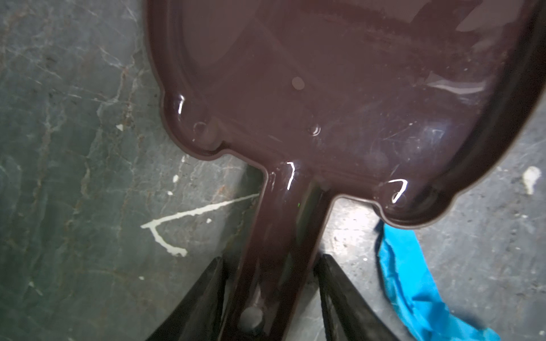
[request] What's the distance to the point at (298, 295) from the camera position, in cm?
[reply] Approximately 9.6cm
[request] Measure how far the point at (336, 148) and the point at (298, 295) are from each other. Report lengths in cm.
[reply] Approximately 7.1cm
[request] What's the z-distance of the point at (493, 59) from the camera, in cm?
[reply] Approximately 8.9cm
[request] What distance separates the point at (396, 218) from the camera, in cm?
[reply] Approximately 9.2cm
[request] How distant is the point at (396, 218) from the point at (489, 281), in cm?
[reply] Approximately 6.3cm
